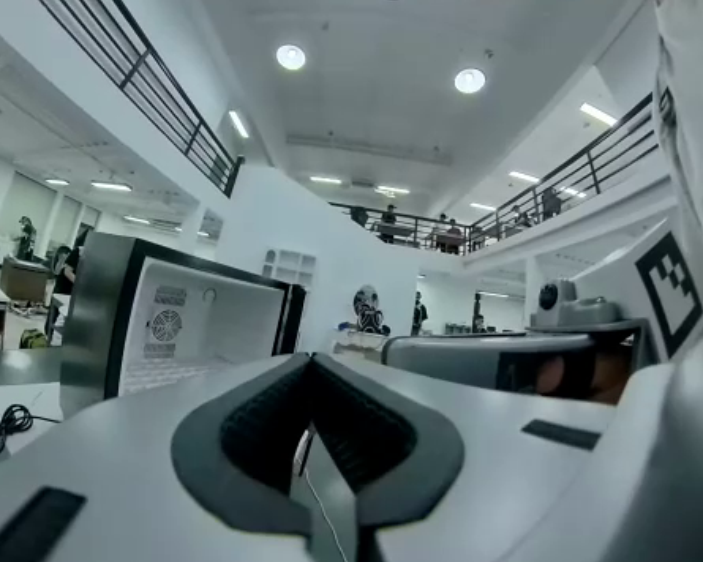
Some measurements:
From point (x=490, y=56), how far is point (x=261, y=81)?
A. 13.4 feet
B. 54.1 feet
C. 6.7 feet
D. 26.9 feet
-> A.
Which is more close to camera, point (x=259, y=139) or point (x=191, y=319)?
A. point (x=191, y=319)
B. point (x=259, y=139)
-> A.
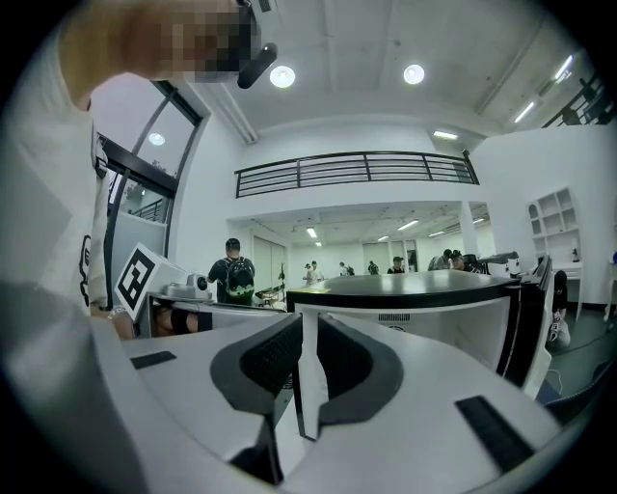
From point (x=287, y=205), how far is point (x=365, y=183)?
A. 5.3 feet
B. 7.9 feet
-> A.
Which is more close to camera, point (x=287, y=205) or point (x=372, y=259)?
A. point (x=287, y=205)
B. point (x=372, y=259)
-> A.
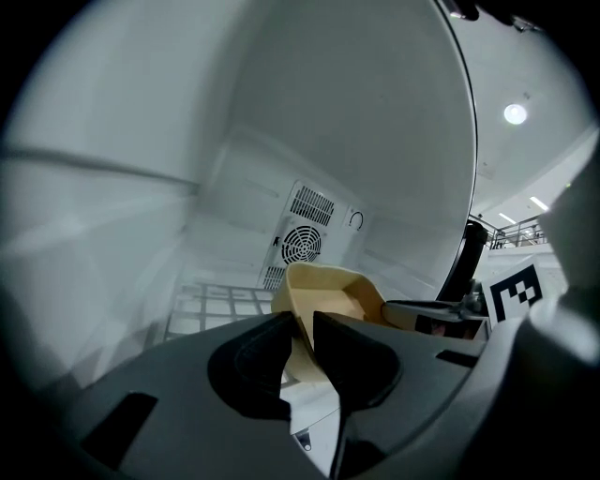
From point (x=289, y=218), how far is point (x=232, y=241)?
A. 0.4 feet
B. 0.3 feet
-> B.
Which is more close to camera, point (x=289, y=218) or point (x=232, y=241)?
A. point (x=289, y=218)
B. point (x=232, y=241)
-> B.
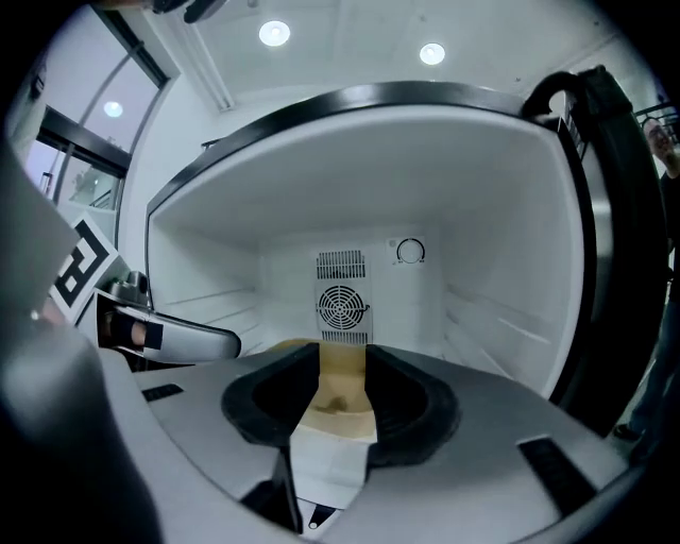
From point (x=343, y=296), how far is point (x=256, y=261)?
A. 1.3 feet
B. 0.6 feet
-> B.
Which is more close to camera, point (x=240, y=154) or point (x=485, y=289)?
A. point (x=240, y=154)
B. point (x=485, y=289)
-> A.
